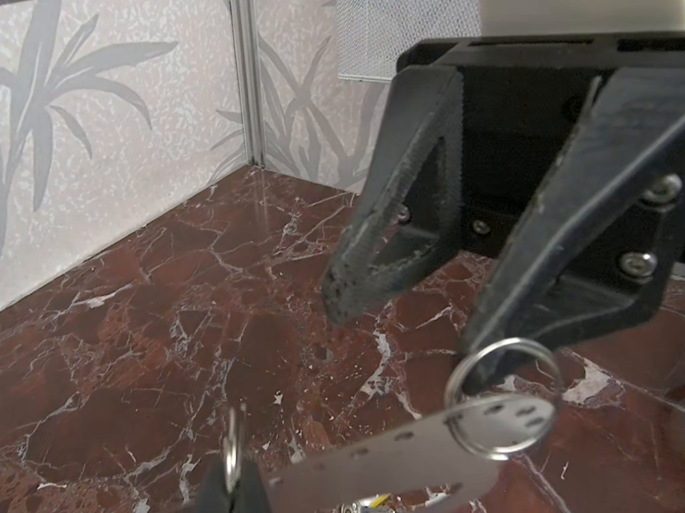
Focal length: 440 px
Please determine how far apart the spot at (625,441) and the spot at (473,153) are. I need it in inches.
14.8 inches
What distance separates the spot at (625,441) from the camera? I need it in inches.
17.5 inches
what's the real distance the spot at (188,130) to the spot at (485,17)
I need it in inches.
28.2 inches
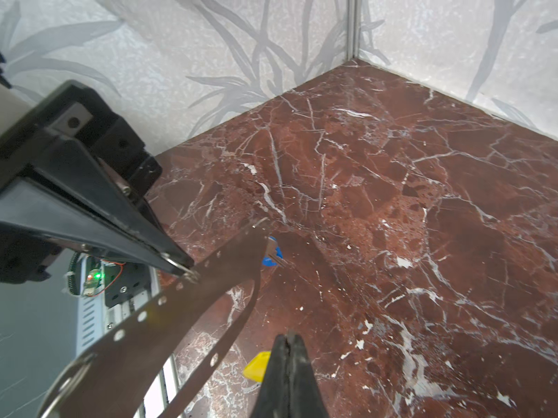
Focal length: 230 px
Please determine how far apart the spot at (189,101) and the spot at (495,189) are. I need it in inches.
27.5 inches
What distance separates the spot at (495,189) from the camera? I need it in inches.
14.6 inches
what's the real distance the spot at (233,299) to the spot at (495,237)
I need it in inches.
15.2 inches
